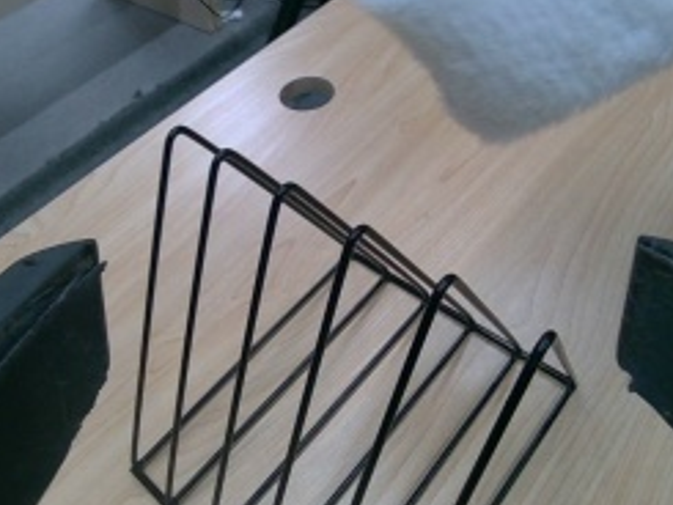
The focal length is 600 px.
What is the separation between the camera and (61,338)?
0.08 meters

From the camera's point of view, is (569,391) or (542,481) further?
(569,391)

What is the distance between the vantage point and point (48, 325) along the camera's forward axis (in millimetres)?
73

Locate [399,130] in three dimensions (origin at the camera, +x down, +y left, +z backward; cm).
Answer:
(-9.9, -5.0, -48.5)

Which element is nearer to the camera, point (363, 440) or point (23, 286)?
point (23, 286)

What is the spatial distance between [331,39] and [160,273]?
0.984 ft

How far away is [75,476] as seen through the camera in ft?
1.07

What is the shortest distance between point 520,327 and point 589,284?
0.181 ft

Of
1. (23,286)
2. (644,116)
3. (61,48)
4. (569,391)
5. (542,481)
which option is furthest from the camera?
(61,48)

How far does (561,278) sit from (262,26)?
4.959ft

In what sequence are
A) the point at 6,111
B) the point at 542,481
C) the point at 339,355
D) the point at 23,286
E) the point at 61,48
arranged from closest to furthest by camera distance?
the point at 23,286
the point at 542,481
the point at 339,355
the point at 6,111
the point at 61,48

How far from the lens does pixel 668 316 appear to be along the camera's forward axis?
0.09 meters

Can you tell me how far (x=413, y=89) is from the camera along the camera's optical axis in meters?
0.52

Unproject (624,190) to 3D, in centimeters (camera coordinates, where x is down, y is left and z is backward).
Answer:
(-4.3, -19.9, -42.5)

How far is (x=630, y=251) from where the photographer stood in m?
0.39

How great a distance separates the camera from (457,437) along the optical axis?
12.72 inches

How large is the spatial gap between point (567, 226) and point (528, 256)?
0.126 ft

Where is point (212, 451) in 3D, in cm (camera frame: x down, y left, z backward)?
(11.0, 6.9, -32.9)

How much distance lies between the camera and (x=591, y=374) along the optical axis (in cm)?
34.2

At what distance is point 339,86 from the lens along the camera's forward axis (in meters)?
0.53

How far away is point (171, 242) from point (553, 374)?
266 millimetres

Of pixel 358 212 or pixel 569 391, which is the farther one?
pixel 358 212

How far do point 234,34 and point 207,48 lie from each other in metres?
0.09
